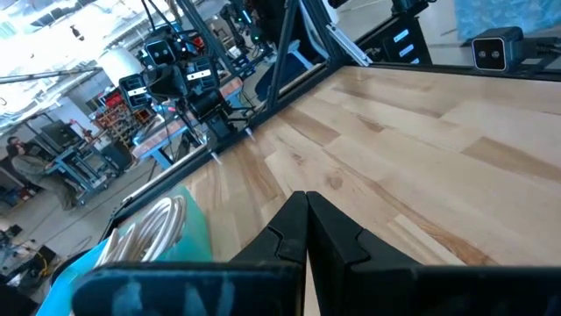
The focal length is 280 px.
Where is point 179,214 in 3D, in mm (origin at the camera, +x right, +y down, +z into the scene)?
(-138, 72, 380)

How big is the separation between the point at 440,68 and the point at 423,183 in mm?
270

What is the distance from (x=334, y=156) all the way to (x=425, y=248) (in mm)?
214

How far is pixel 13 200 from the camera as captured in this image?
4347 mm

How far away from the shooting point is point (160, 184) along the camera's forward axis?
0.759 metres

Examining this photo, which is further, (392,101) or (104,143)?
(104,143)

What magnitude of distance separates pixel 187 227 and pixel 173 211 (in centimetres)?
3.7

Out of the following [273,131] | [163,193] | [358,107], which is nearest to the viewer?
[358,107]

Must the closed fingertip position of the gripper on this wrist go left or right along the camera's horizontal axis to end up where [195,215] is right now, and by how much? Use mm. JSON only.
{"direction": "left", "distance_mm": 150}

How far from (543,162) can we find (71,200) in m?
5.776

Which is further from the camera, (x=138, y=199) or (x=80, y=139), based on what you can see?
(x=80, y=139)

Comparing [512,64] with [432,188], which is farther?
[512,64]

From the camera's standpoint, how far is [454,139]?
0.326 meters

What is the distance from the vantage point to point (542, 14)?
2.061 meters

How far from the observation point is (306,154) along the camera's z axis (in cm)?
49.4

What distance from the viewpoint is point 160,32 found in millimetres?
546

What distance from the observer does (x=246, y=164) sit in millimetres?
601

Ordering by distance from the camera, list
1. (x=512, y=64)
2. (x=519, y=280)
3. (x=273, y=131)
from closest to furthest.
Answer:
(x=519, y=280)
(x=512, y=64)
(x=273, y=131)

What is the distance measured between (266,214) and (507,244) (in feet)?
0.923

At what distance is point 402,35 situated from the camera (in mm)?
779

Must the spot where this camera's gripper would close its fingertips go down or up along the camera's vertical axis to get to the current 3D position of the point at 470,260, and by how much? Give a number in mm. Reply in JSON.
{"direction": "down", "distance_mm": 58}

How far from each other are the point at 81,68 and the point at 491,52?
204.70 inches

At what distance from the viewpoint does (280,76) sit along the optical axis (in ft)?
2.439

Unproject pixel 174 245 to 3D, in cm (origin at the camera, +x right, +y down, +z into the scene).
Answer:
(-13.0, 10.3, 34.2)

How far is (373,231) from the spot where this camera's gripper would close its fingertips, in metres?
0.203

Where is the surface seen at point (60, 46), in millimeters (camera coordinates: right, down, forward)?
(-3191, -1647, 4043)

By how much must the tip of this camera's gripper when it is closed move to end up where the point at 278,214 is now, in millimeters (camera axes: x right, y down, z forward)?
(-11, -3, -24)
